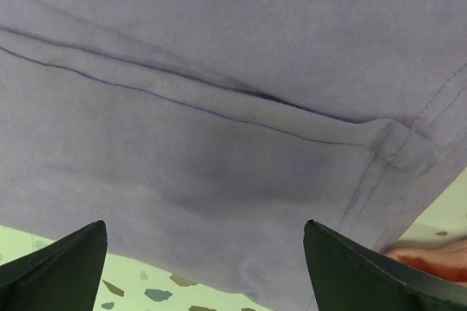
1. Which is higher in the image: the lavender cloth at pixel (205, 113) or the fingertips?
the lavender cloth at pixel (205, 113)
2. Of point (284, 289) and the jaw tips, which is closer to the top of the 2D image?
the jaw tips
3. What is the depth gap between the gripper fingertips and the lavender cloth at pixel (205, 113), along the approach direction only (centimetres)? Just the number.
4.3
